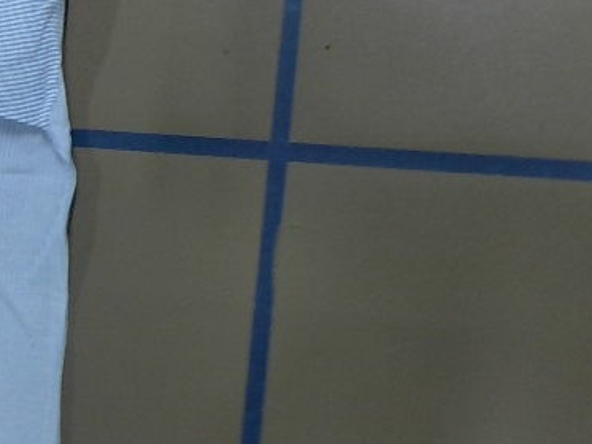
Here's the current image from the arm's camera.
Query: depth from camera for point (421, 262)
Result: About 360 mm.
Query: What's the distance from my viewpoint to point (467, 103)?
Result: About 364 mm.
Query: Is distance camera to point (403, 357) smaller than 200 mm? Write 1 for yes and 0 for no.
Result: 0
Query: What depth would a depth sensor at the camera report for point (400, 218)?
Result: About 364 mm.
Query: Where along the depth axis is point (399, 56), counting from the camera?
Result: About 371 mm.
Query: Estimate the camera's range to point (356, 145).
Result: About 370 mm.
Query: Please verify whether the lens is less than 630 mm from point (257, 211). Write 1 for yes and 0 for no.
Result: 1
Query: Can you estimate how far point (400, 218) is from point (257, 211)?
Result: About 72 mm.
